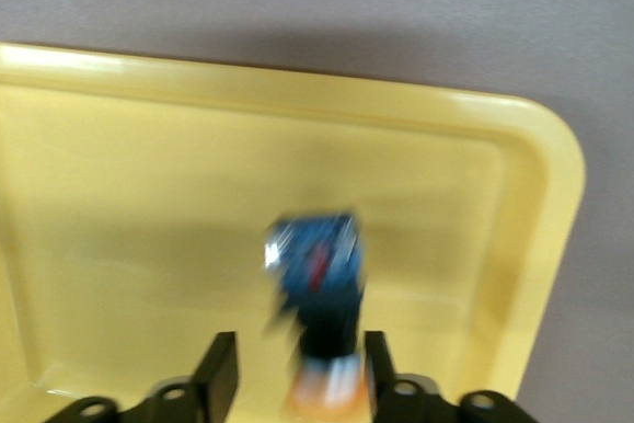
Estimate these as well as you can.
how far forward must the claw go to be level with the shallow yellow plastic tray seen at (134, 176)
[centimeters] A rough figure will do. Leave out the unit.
8

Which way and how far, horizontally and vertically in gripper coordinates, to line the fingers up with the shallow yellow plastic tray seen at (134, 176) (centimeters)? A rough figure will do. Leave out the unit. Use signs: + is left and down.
10, -6

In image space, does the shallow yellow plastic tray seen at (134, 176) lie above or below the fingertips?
above

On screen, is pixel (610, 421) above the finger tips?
no

